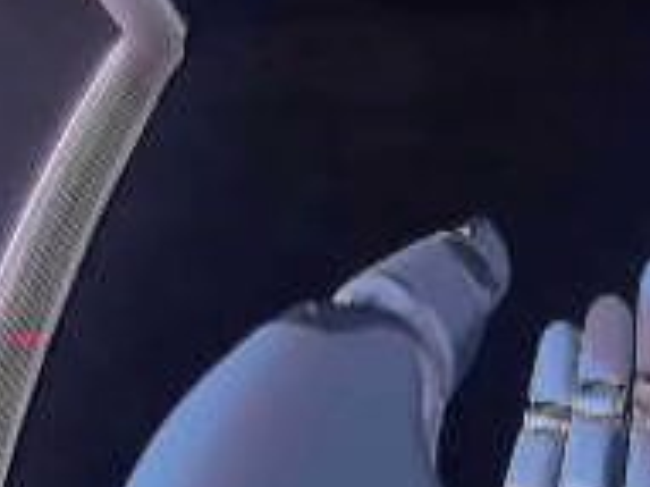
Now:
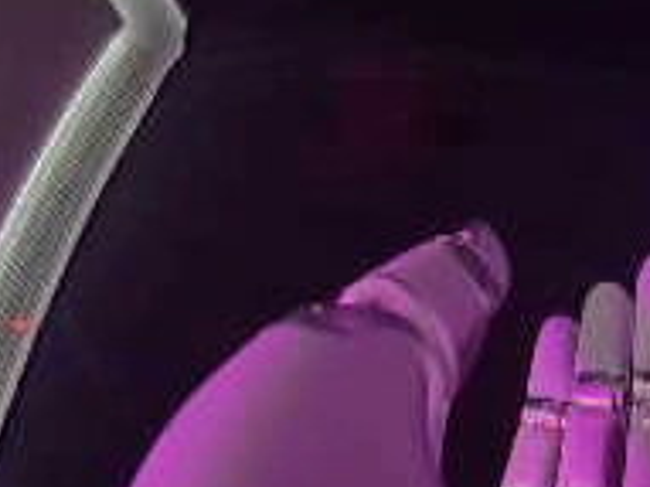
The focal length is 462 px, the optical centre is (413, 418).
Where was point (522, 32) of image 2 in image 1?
[525, 7]
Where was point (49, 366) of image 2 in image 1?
[59, 379]
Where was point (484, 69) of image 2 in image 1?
[489, 47]
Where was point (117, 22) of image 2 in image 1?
[116, 32]
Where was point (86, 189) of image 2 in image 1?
[91, 200]
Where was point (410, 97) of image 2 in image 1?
[414, 80]
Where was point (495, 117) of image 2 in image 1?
[502, 93]
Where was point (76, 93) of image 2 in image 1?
[77, 106]
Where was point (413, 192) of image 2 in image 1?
[421, 174]
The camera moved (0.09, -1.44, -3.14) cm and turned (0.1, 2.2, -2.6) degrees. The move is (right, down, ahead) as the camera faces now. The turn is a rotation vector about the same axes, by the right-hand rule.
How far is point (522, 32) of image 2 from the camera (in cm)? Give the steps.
Same point in image 1: (525, 7)
Lens distortion: too large to triangulate
Depth ≈ 89.4 cm
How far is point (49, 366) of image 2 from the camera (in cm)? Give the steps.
Same point in image 1: (59, 379)
Lens distortion: too large to triangulate
Depth ≈ 114.7 cm
